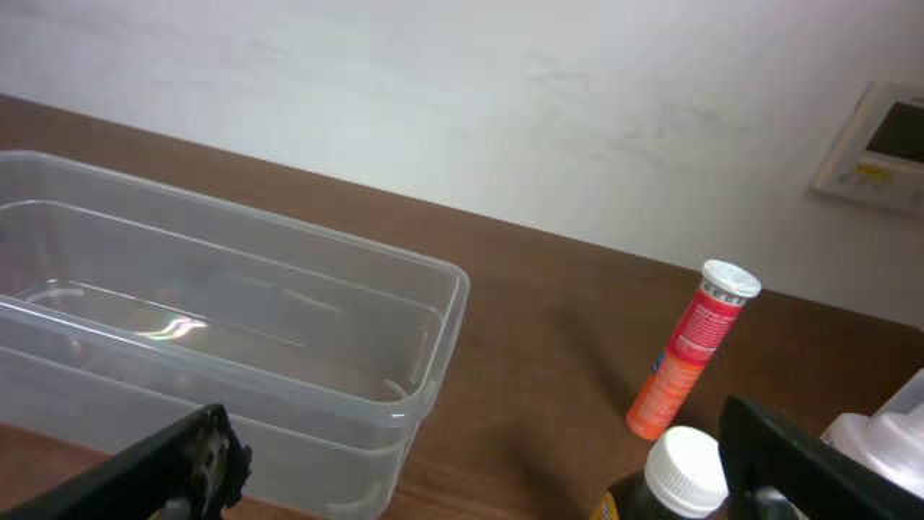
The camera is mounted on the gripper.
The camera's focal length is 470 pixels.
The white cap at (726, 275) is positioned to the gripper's right.
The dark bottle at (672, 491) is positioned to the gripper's right.
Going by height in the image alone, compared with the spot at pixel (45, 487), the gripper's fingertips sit higher.
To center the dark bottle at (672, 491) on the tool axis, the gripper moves 8 centimeters to the right and 8 centimeters down.
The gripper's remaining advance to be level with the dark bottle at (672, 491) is 5 centimeters.
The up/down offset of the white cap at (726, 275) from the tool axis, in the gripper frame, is 5 centimeters down.
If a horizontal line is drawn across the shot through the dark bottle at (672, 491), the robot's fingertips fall above it.
